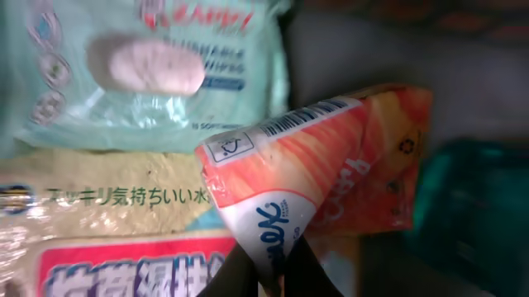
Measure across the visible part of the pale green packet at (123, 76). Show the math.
Real size ≈ 11.3 cm
Edge pixels: (10, 76), (287, 76)
Apparent size = 287 − 10 = 277 px
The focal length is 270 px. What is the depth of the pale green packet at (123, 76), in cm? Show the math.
Distance from the camera = focal length × real size ÷ apparent size = 270 × 11.3 ÷ 277 = 11.0 cm
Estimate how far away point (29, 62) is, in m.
0.105
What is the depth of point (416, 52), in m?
0.154
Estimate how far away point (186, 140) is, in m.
0.115
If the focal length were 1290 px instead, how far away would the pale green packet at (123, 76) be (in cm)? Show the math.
Distance from the camera = focal length × real size ÷ apparent size = 1290 × 11.3 ÷ 277 = 52.6 cm
